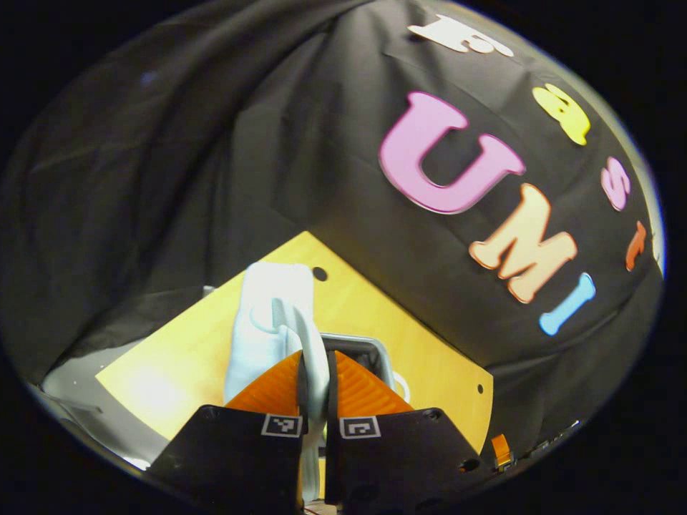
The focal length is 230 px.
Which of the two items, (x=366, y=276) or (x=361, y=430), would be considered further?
(x=366, y=276)

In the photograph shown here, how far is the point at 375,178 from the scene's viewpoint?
0.57 m

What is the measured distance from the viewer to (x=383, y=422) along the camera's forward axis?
62 mm

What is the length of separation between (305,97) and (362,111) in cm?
18.0

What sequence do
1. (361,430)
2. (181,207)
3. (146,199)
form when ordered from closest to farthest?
1. (361,430)
2. (146,199)
3. (181,207)

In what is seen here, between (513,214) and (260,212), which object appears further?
(260,212)

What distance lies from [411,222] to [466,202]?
0.17 metres

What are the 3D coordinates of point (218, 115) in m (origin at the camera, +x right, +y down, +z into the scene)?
(-0.335, -0.457, 0.449)

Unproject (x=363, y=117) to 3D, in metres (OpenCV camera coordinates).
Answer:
(0.062, -0.414, 0.493)

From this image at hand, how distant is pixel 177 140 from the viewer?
39.1 centimetres

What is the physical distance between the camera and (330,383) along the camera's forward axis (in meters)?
0.10

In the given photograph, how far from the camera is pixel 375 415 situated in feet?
0.23

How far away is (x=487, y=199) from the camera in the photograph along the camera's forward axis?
0.49 meters

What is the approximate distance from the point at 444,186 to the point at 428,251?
0.21 metres

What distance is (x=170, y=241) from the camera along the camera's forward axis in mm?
617

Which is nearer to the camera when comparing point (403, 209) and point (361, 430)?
point (361, 430)

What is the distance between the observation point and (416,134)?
0.47 metres

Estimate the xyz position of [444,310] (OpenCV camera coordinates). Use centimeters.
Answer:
(33.1, 19.1, 68.0)

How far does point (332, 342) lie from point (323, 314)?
0.13m

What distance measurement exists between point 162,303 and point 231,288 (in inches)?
22.36

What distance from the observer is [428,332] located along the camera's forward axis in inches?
27.96

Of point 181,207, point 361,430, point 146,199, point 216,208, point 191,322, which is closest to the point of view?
point 361,430

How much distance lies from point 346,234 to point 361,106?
1.423 feet
